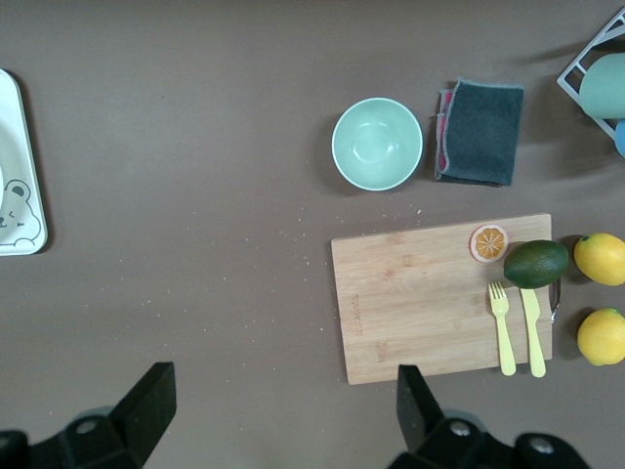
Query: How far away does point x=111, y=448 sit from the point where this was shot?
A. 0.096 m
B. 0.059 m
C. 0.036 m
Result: A.
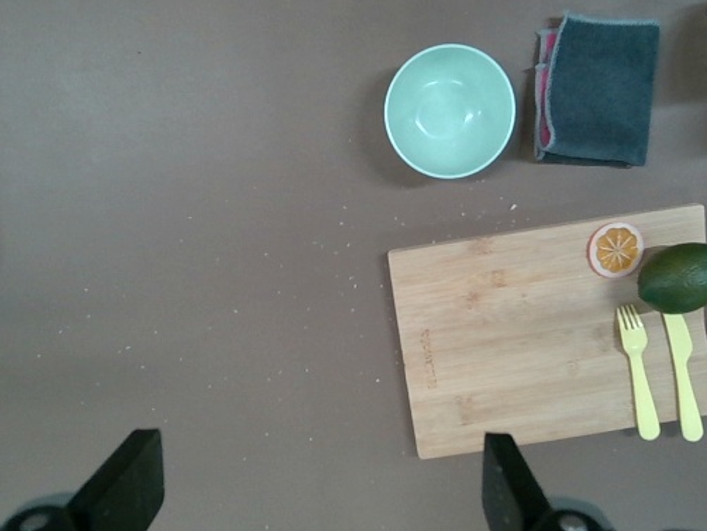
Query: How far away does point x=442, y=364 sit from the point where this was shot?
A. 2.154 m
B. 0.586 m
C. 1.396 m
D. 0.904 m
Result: B.
